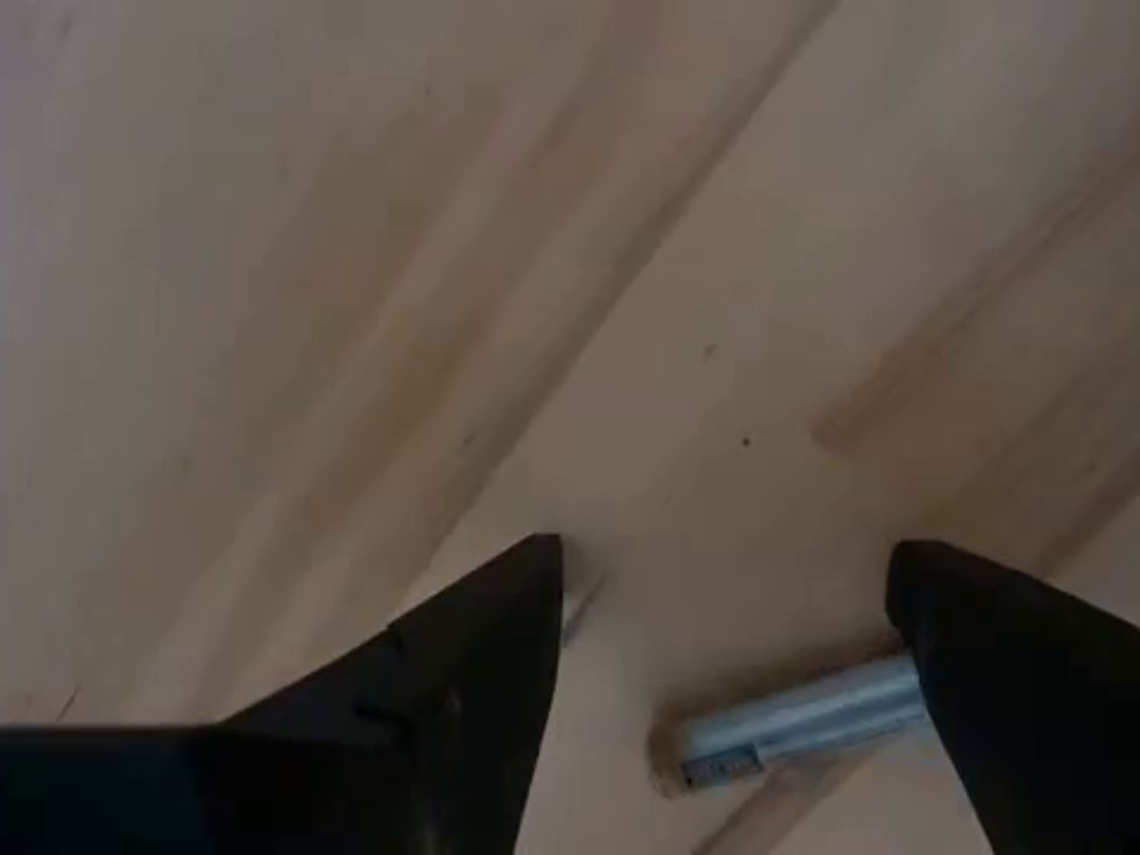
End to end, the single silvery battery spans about 3.3 cm.
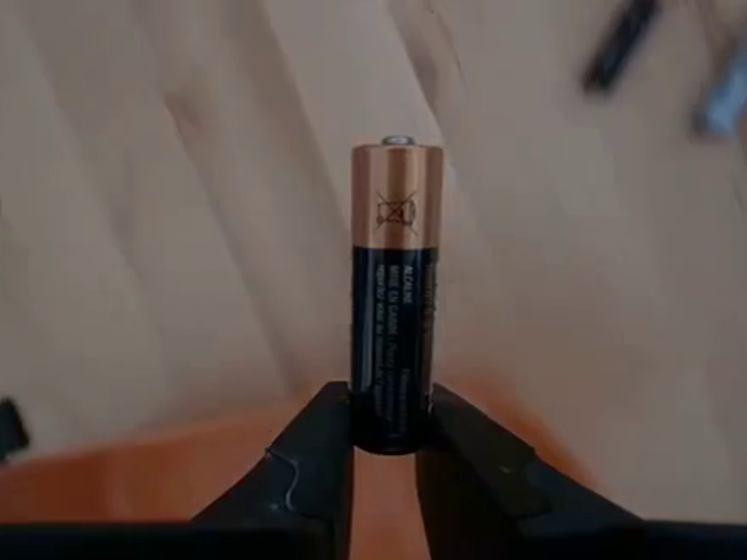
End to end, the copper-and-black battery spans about 4.8 cm.
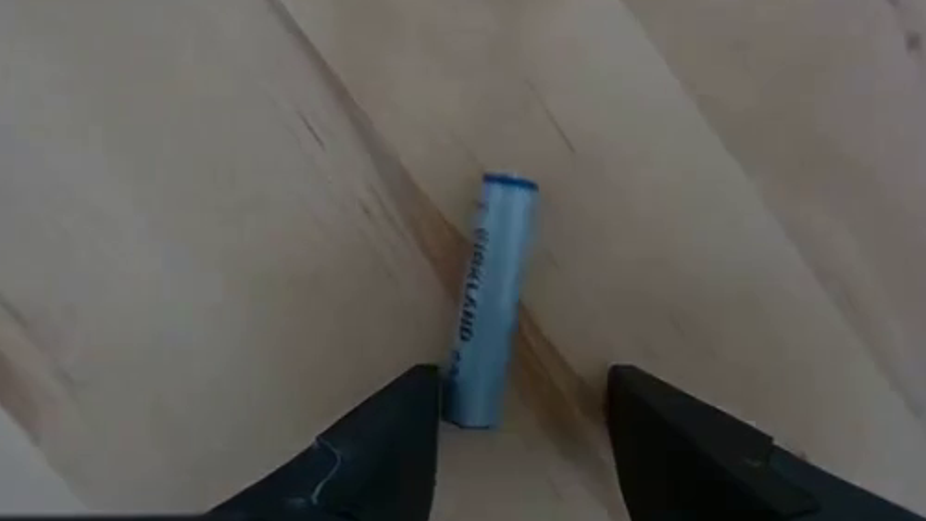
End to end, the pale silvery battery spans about 4.2 cm.
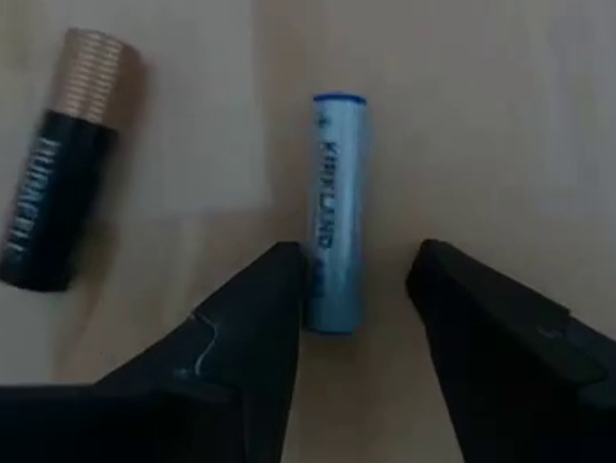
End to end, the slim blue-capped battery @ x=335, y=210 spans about 4.0 cm.
